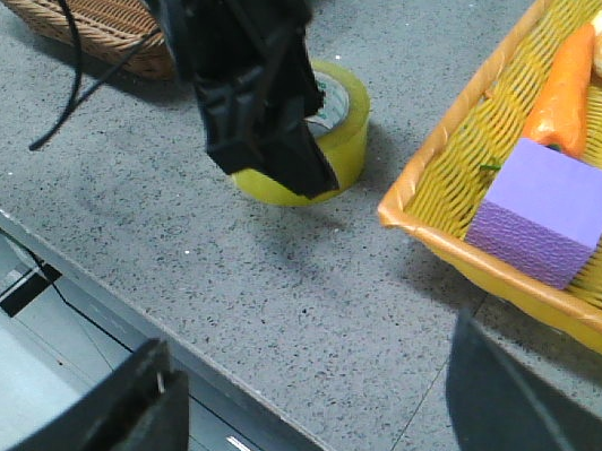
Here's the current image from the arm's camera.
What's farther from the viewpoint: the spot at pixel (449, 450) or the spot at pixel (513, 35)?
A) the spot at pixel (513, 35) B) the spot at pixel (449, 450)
A)
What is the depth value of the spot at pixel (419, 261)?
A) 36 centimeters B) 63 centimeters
A)
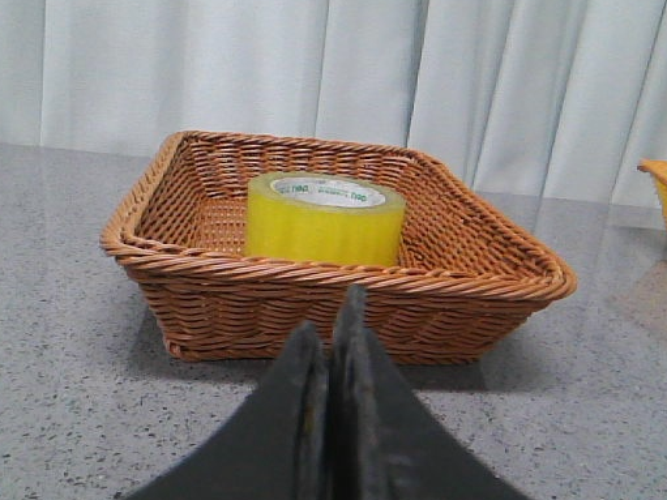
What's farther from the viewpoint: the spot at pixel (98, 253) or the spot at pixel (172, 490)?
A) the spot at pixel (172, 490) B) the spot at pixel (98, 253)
B)
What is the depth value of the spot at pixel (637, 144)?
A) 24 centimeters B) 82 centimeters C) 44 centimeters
B)
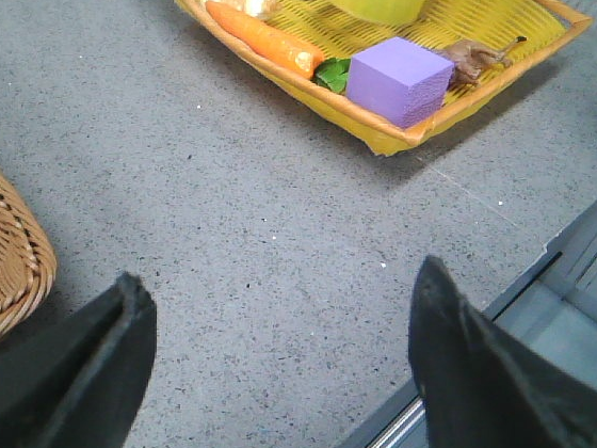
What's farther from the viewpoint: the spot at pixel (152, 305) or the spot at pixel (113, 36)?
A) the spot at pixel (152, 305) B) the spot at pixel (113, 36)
B)
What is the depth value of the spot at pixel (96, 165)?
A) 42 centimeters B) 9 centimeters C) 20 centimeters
A)
